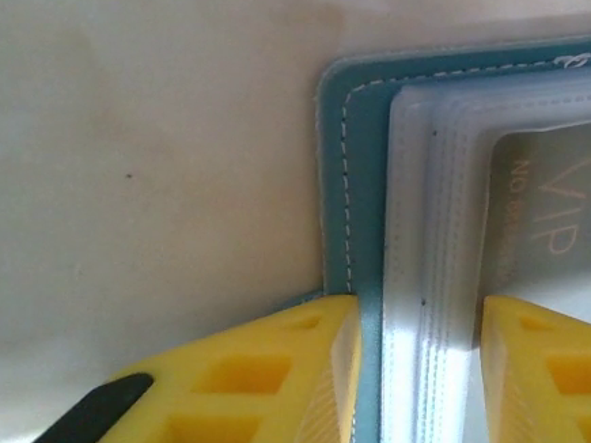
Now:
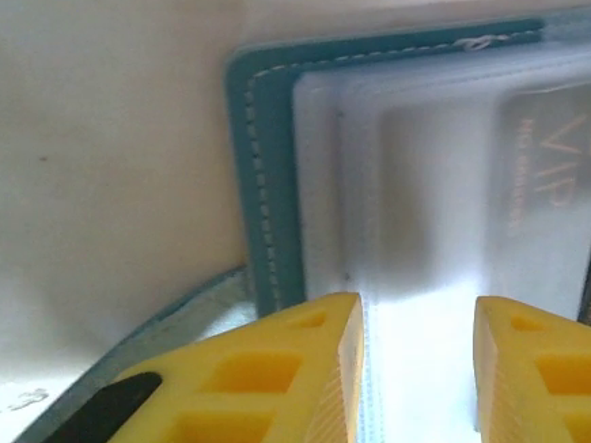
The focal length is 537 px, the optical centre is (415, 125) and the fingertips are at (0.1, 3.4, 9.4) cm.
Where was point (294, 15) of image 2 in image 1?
[396, 27]
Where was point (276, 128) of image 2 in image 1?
[368, 146]
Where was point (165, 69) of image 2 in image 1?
[260, 82]
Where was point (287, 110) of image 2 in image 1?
[382, 127]
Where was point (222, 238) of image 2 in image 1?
[302, 259]
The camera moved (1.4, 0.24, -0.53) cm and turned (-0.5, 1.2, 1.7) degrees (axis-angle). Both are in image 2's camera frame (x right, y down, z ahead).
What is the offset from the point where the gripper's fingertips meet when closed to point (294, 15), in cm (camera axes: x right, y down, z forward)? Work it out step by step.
Match in image 1: (396, 27)
Lens distortion: small
Corrected for the turn = (396, 27) rotated by (0.5, -1.2, -1.7) degrees = (382, 23)
Shift in x = 382 - 294 = 88 px
Pixels from centre = 382 - 415 = -33 px
Depth = (focal length * move right - pixels from centre * move ahead) / shift = (537 * 1.4 - (-33) * (-0.53)) / 88 = (751.8 - 17.49) / 88 = 734.31 / 88 = 8.3 cm
Right of the camera = (x - centre x) * depth / focal length = (294 - 415) * 8.3 / 537 = -1.9 cm
Down from the camera = (y - centre y) * depth / focal length = (15 - 125) * 8.3 / 537 = -1.7 cm
Offset = (right, down, depth) - fingertips = (-1.9, -1.7, 8.3) - (0.1, 3.4, 9.4) = (-2.0, -5.1, -1.1) cm
Would closing now pinch that exact spot? no
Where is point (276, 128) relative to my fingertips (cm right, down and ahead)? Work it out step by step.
Match in image 1: (368, 146)
Lens distortion: small
Corrected for the turn = (368, 146) rotated by (0.5, -1.2, -1.7) degrees = (357, 143)
Shift in x = 357 - 276 = 81 px
Pixels from centre = 357 - 415 = -58 px
Depth = (focal length * move right - pixels from centre * move ahead) / shift = (537 * 1.4 - (-58) * (-0.53)) / 81 = (751.8 - 30.74) / 81 = 721.06 / 81 = 8.9 cm
Right of the camera = (x - centre x) * depth / focal length = (276 - 415) * 8.9 / 537 = -2.3 cm
Down from the camera = (y - centre y) * depth / focal length = (128 - 125) * 8.9 / 537 = 0.0 cm
Offset = (right, down, depth) - fingertips = (-2.3, 0.0, 8.9) - (0.1, 3.4, 9.4) = (-2.4, -3.4, -0.5) cm
Would closing now pinch that exact spot? no
